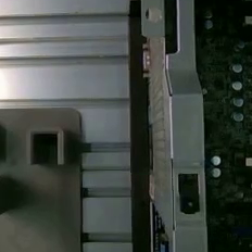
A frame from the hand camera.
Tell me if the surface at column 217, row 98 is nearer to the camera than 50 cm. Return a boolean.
True
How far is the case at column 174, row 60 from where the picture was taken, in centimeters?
Estimated at 23.4 cm.
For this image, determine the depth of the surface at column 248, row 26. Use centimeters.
About 36.4 cm.
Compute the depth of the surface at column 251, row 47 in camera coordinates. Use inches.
About 14.4 in.
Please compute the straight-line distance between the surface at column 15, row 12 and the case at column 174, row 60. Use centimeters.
Somewhere around 21.1 cm.
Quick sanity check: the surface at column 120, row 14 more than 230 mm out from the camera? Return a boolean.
True
